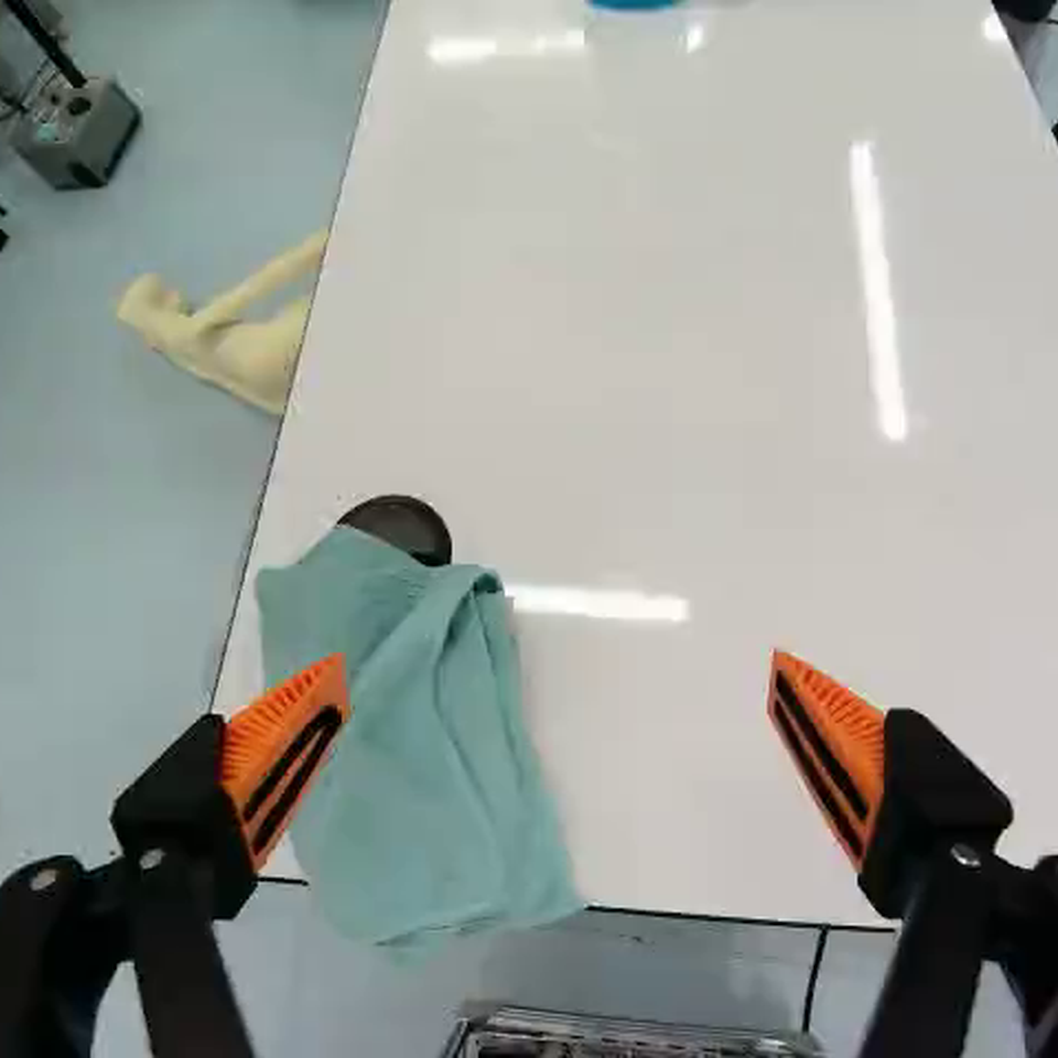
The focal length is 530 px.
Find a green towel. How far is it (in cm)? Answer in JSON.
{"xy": [424, 761], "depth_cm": 25.9}
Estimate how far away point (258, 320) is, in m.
1.098
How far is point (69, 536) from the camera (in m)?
1.269
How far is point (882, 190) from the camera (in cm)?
39.6
